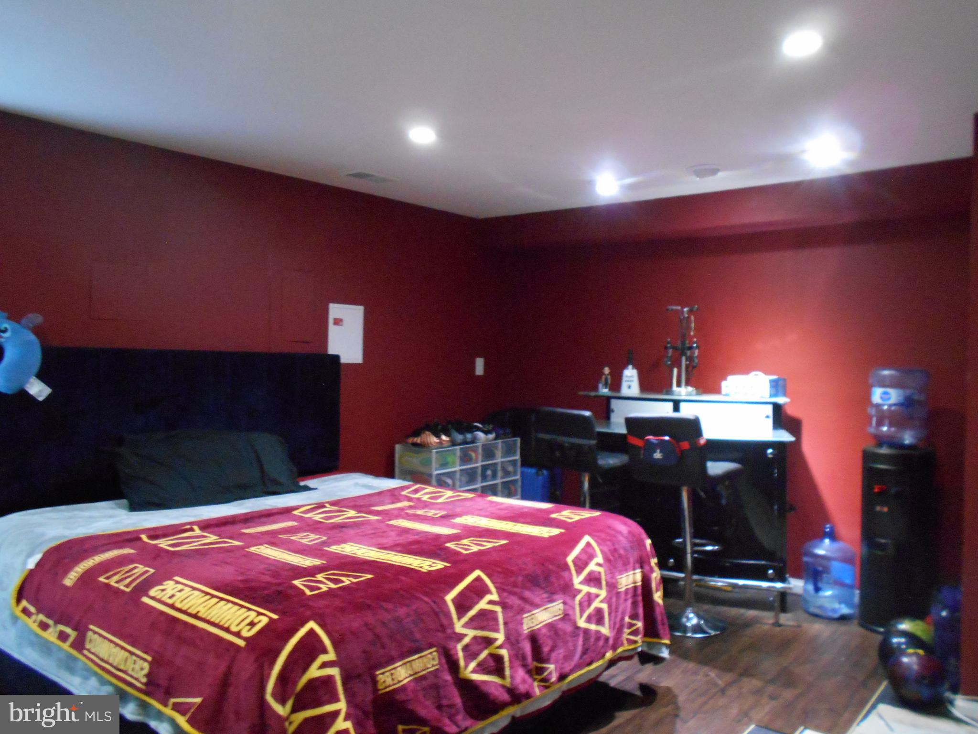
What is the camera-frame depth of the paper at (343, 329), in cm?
460.1
